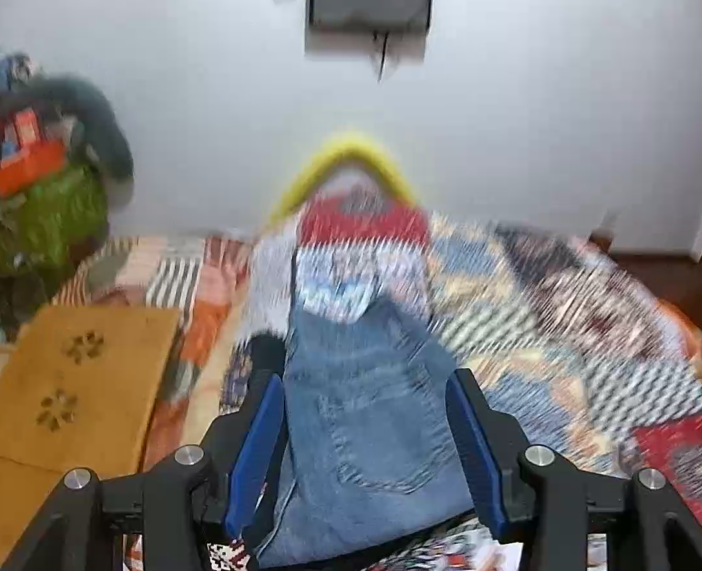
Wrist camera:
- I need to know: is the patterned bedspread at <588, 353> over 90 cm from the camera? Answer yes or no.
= no
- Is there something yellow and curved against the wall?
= Yes, a yellow arch shape.
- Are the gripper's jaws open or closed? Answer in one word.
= Open
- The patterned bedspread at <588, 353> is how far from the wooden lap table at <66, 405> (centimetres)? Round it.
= 76
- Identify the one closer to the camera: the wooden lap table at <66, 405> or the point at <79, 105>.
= wooden lap table at <66, 405>
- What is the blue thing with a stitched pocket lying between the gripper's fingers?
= A piece of denim clothing
